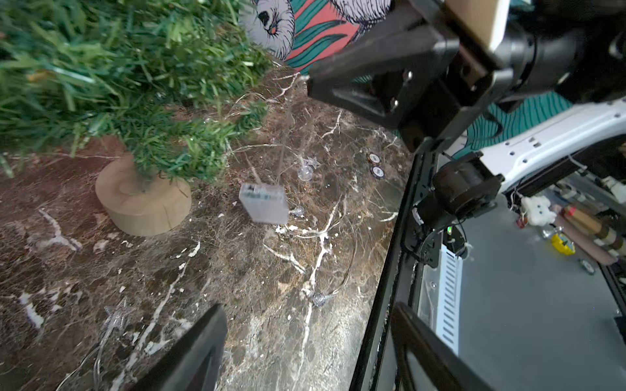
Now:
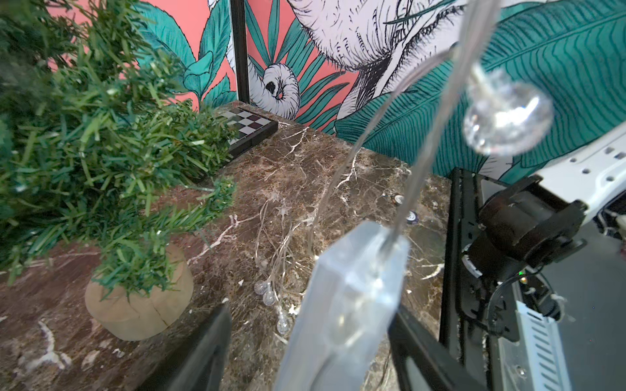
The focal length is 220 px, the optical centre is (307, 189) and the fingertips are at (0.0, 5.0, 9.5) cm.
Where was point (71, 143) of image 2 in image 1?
[133, 38]
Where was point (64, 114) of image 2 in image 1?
[133, 7]
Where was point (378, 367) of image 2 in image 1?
[340, 274]
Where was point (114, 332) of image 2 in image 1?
[121, 227]
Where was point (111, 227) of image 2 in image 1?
[144, 127]
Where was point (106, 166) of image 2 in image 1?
[178, 66]
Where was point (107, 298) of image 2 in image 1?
[120, 194]
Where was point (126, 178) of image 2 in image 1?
[198, 80]
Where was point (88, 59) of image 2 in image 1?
out of view
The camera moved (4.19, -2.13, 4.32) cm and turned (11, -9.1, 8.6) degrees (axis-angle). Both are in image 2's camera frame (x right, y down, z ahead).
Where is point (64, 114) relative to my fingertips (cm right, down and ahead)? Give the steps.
In image 1: (133, 7)
Lens distortion: small
Without the rotation = (133, 7) rotated by (-11, 9.1, -8.6) degrees = (182, 101)
Parallax in x = 182 - 64 = 118 px
Pixels from centre = 182 - 307 = -125 px
Depth = (focal length × move right - pixels from centre × move ahead) / parallax = (220 × 4.19 - (-125) × 4.32) / 118 = (921.8 - (-540)) / 118 = 1461.8 / 118 = 12.4 cm
Right of the camera ≈ -13.8 cm
Down from the camera ≈ -4.0 cm
Offset = (right, down, depth) - fingertips = (-13.8, -4.0, 12.4) - (0.0, 5.0, 9.5) = (-13.8, -9.0, 2.9) cm
Between the fingers? no
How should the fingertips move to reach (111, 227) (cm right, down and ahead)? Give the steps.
In image 1: (144, 127)
Lens distortion: small
Without the rotation = (144, 127) rotated by (-11, 9.1, -8.6) degrees = (192, 194)
Parallax in x = 192 - 111 = 81 px
Pixels from centre = 192 - 307 = -115 px
Depth = (focal length × move right - pixels from centre × move ahead) / parallax = (220 × 4.19 - (-115) × 4.32) / 81 = (921.8 - (-496.8)) / 81 = 1418.6 / 81 = 17.5 cm
Right of the camera = (x - centre x) × depth / focal length = (111 - 307) × 17.5 / 220 = -15.6 cm
Down from the camera = (y - centre y) × depth / focal length = (227 - 189) × 17.5 / 220 = 3.0 cm
Offset = (right, down, depth) - fingertips = (-15.6, 3.0, 17.5) - (0.0, 5.0, 9.5) = (-15.6, -2.0, 8.0) cm
Between the fingers? no
